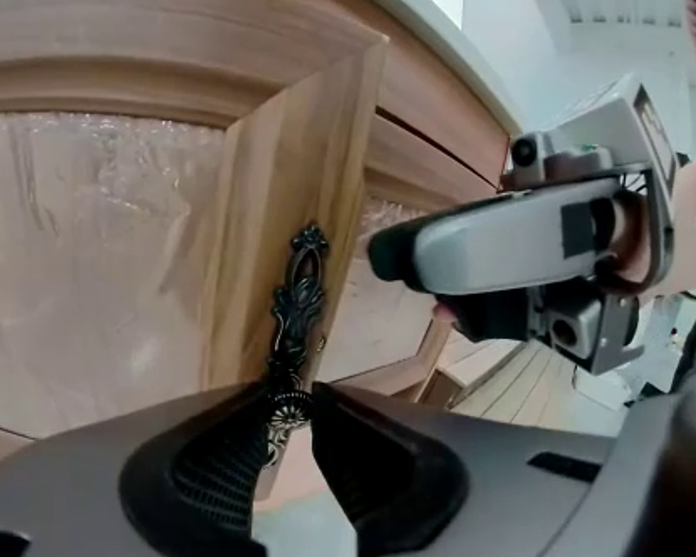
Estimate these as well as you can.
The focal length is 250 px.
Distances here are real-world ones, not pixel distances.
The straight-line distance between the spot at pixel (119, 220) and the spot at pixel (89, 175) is 2.4 cm.
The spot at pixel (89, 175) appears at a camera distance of 6.4 cm.
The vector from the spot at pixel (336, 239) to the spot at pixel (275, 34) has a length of 12.6 cm.
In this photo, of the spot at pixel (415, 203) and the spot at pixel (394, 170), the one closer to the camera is the spot at pixel (394, 170).
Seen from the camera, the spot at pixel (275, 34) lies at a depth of 9.4 cm.
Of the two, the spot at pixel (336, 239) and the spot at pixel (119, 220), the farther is the spot at pixel (336, 239).
